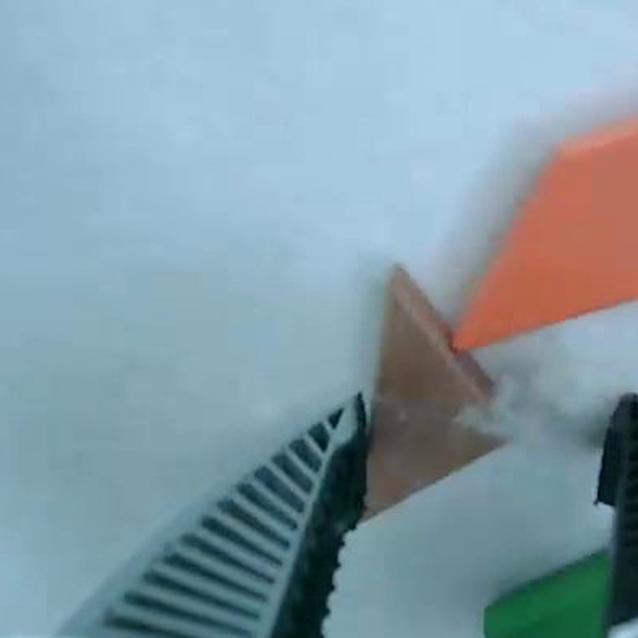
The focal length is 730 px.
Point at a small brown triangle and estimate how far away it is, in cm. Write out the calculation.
Pixel: (418, 391)
Edges: (376, 393), (484, 403)
Span in the image = √((484 − 376)² + (403 − 393)²) = 108 px
Physical span ≈ 1.9 cm
Depth = focal length × physical span / span in the image = 730 × 1.9 / 108 = 12.8 cm
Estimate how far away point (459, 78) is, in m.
0.112
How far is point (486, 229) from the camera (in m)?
0.119
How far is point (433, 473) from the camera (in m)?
0.134
